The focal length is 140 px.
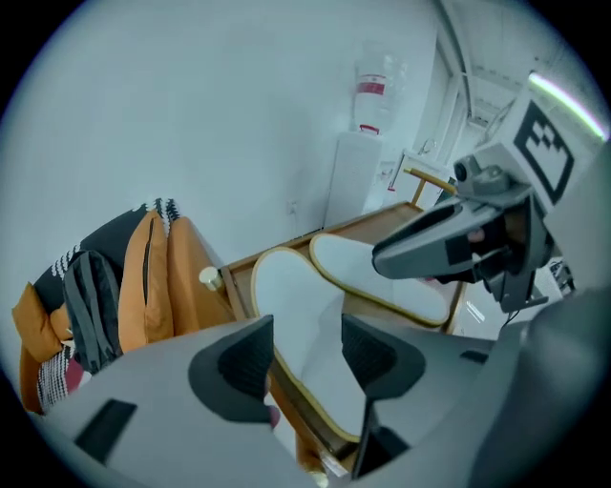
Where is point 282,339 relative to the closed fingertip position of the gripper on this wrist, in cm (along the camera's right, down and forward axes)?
(-3.4, 5.7, 3.7)

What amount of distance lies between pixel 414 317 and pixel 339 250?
0.17m

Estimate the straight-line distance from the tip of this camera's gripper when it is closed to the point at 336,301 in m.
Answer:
0.09

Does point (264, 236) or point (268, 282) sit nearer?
point (268, 282)

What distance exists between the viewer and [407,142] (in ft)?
3.66

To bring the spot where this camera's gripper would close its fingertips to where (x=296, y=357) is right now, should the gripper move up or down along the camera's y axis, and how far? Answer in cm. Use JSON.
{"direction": "down", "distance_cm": 7.3}

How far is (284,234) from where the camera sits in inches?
39.90

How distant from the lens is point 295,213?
94.8cm

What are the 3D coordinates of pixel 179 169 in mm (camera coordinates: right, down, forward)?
(-504, -305, 433)

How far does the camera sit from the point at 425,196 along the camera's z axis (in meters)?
1.23

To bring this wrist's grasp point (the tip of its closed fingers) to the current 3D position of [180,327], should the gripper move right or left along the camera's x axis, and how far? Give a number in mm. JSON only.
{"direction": "left", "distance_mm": 279}

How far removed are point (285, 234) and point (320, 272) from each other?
2.701 ft

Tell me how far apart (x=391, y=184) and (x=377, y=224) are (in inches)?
59.01

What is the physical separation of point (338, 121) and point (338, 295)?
906mm

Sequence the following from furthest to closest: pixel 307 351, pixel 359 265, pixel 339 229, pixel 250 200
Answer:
pixel 250 200 → pixel 339 229 → pixel 359 265 → pixel 307 351

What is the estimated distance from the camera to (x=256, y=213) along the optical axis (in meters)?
0.78

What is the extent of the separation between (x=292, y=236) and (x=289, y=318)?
3.027 feet

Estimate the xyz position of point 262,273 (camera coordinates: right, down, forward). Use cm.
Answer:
(-6.2, 4.2, 20.2)

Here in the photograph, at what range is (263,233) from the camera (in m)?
0.90

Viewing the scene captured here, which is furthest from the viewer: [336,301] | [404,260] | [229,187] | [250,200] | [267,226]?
[267,226]

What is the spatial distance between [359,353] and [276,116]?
2.567 ft

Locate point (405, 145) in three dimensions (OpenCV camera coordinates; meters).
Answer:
(1.031, -1.021, 1.126)

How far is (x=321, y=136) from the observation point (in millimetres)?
676

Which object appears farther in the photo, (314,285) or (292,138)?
(292,138)

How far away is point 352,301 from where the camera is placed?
197 millimetres

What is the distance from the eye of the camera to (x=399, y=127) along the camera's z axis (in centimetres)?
91.0

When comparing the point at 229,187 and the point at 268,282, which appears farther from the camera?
the point at 229,187
